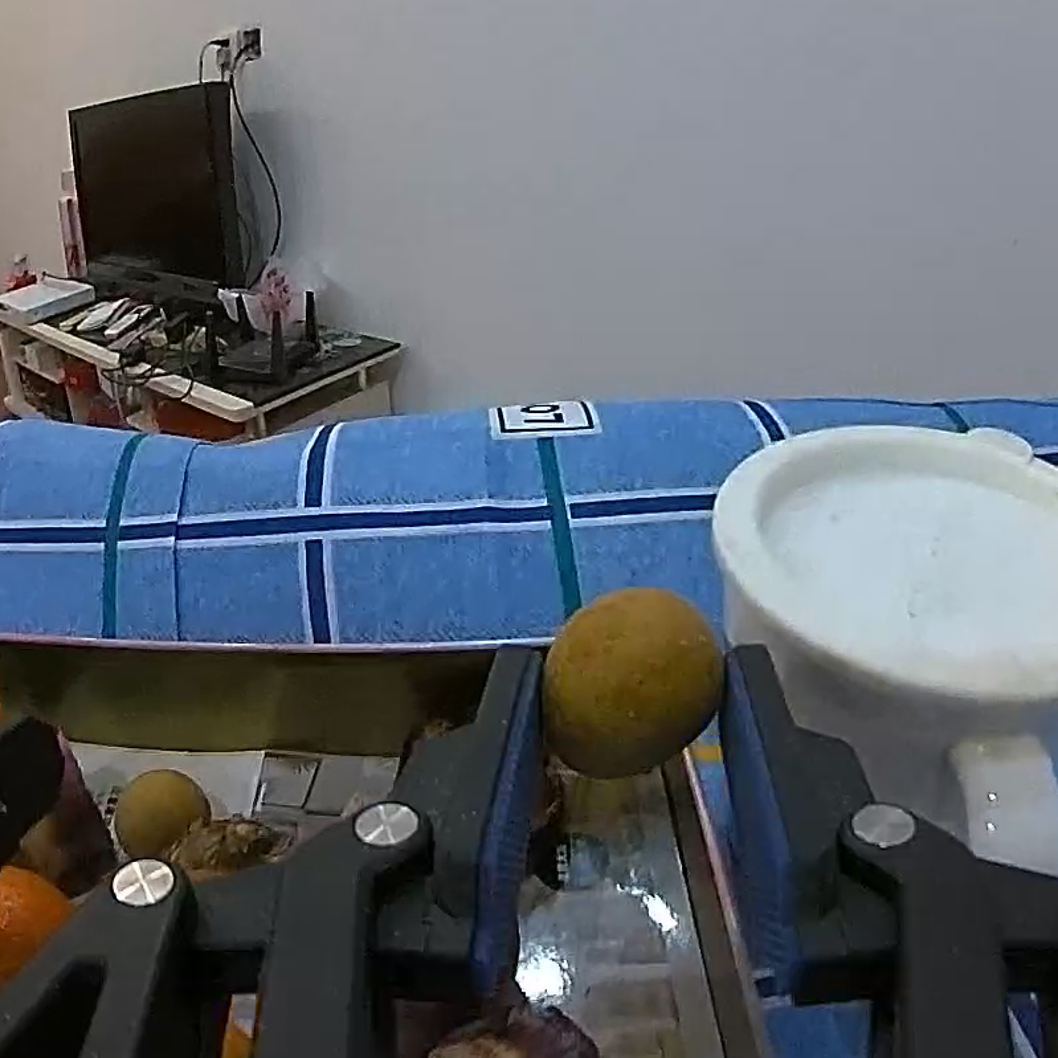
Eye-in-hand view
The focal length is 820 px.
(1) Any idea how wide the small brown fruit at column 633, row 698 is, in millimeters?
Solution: approximately 26 millimeters
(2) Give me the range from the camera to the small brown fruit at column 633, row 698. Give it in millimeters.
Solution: approximately 109 millimeters
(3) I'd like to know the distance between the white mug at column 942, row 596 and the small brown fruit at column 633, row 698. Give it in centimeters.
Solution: approximately 7.6 centimeters
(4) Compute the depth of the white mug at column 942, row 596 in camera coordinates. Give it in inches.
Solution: approximately 6.0 inches
